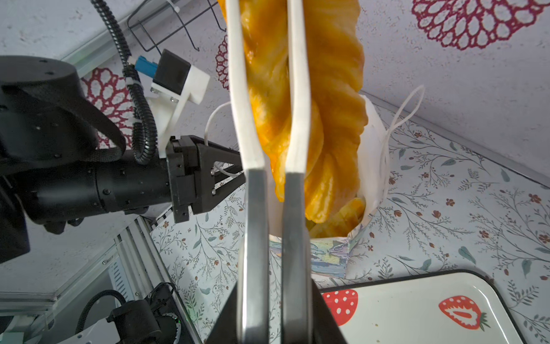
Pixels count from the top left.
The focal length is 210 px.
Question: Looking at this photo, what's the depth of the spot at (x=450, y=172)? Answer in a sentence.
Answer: Along the camera's viewing axis, the spot at (x=450, y=172) is 478 mm out.

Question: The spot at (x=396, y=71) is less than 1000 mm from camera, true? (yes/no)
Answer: yes

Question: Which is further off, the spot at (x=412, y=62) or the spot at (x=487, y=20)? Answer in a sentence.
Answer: Ranking the spot at (x=412, y=62) and the spot at (x=487, y=20) by depth, the farther comes out as the spot at (x=412, y=62).

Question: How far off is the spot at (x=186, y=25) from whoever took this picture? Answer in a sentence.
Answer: The spot at (x=186, y=25) is at a depth of 428 mm.

